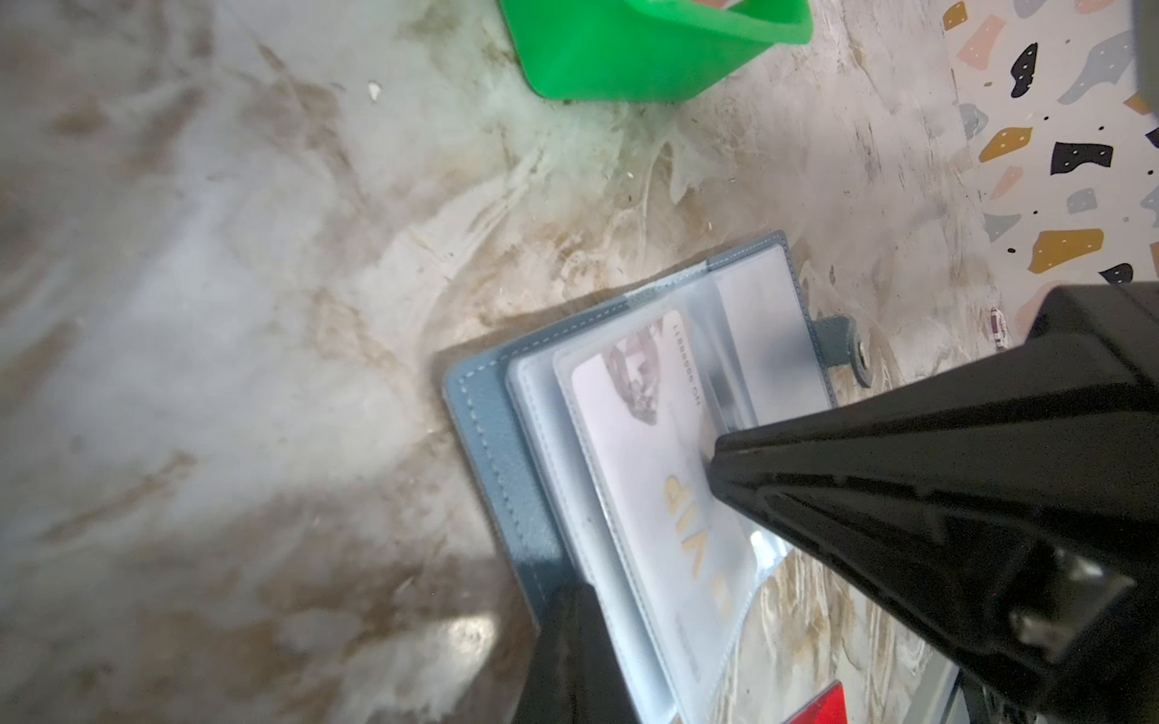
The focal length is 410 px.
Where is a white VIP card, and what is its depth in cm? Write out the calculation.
Location: (641, 418)
Edges: (619, 339), (720, 675)
Size in the image = √((720 - 619)² + (675 - 339)²) = 351 px
Real size ≈ 8.8 cm
Distance from the camera = focal length · real size / size in the image = 410 · 8.8 / 351 = 10.3 cm
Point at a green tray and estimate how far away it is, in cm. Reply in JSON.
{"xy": [597, 49], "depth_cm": 9.8}
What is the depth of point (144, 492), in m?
0.061
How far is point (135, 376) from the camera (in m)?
0.062
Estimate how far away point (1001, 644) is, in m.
0.077
